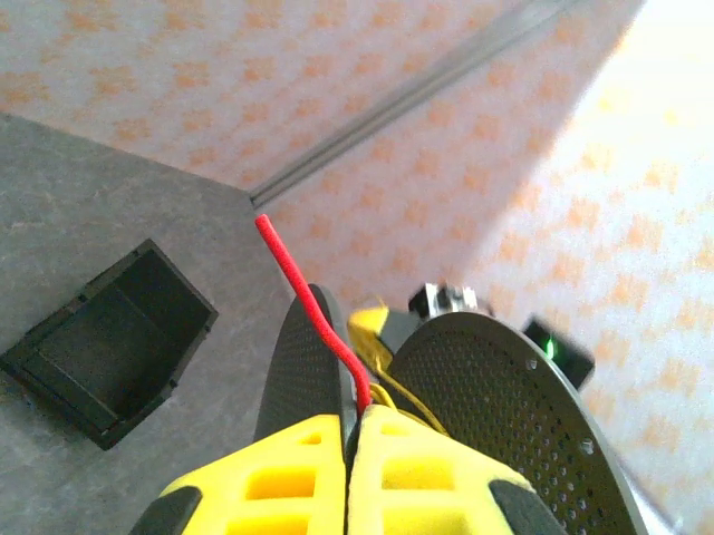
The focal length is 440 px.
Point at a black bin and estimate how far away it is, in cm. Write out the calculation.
Location: (107, 357)
Edge pixels: (53, 404), (189, 283)
Span in pixels = sqrt((189 - 53)^2 + (404 - 283)^2) = 182 px
True span: about 18.0 cm
Distance = focal length * true span / span in pixels = 440 * 18.0 / 182 = 43.5 cm
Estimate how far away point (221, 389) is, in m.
0.583
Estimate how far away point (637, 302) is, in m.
0.689
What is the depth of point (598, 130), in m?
0.714
